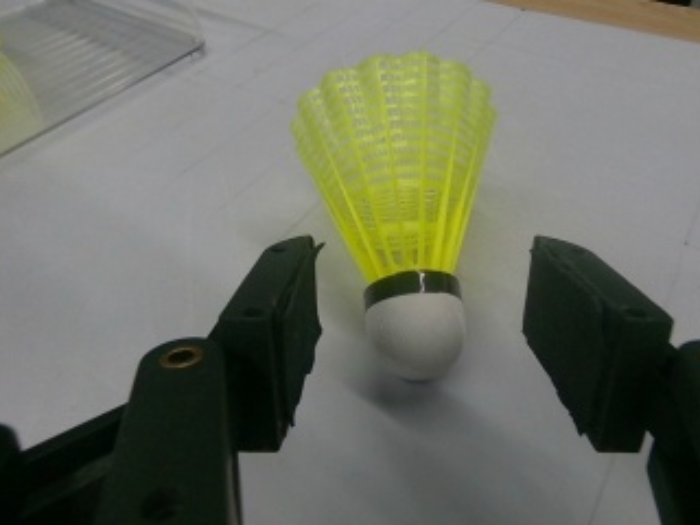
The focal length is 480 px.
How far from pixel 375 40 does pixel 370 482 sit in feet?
0.75

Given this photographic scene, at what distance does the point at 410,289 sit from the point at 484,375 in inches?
1.41

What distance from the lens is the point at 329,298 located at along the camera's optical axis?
0.497 ft

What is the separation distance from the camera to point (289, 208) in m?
0.18

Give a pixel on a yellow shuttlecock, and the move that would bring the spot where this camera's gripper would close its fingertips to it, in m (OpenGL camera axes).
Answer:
(403, 208), offset (-0.003, 0.020, -0.012)

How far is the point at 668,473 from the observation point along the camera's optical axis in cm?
6.4

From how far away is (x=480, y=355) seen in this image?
5.25 inches

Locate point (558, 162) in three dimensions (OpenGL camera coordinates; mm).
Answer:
(83, 39, -182)

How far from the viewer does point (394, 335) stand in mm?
117

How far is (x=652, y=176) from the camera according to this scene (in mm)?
173

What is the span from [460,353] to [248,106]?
16.4 centimetres

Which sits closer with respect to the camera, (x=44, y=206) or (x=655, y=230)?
(x=655, y=230)

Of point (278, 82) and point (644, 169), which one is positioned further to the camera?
point (278, 82)

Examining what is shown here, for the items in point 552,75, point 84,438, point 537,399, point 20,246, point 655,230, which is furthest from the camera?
point 552,75

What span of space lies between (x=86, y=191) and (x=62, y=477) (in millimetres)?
160

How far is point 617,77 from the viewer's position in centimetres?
21.7

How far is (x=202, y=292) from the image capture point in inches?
6.24

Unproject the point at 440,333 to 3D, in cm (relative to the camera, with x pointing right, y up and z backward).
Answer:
(2.2, -1.7, -11.4)

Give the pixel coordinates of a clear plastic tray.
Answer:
(86, 66)
